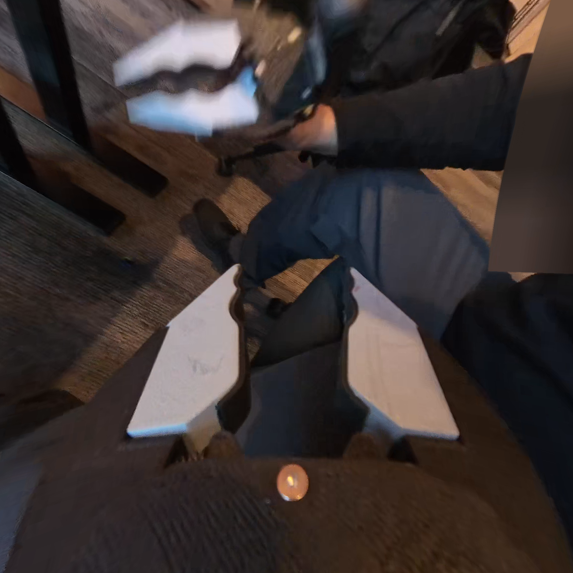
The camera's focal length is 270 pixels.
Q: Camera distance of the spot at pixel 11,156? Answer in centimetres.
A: It's 65.4 cm away.
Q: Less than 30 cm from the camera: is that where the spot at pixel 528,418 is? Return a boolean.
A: True
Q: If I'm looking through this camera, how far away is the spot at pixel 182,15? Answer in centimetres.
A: Somewhere near 124.3 cm.
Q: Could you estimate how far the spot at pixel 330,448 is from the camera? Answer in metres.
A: Maybe 0.159 m.
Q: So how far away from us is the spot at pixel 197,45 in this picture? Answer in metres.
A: It's about 0.218 m away.
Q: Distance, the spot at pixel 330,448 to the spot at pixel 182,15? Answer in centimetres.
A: approx 175.6 cm
